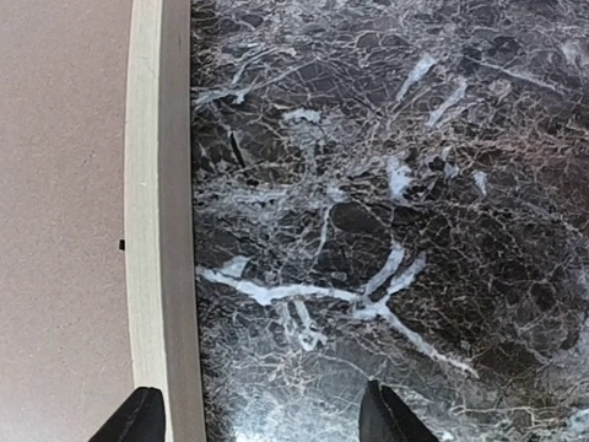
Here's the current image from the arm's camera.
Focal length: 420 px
(1) What's the camera's distance to the frame rail near (163, 144)? No need to be exact. Reply in plain English.
Solution: It's roughly 6 inches from the lens.
(2) What is the distance between the camera and the spot at (277, 133)? No need to be exact. Reply in plain English.
Solution: I'd say 7 inches.
(3) how far apart the spot at (581, 403) and the frame rail near (163, 144)
No need to be exact. Reply in plain English.
Solution: Approximately 8 inches.
